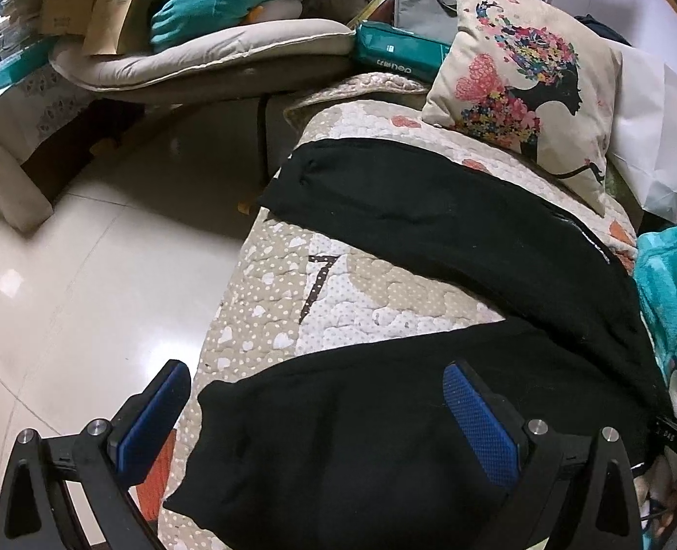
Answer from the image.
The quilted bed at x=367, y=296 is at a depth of 22.6 centimetres.
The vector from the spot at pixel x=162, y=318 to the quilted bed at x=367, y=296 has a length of 49.0 centimetres.
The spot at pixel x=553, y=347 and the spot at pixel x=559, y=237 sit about 15.2 centimetres from each other.
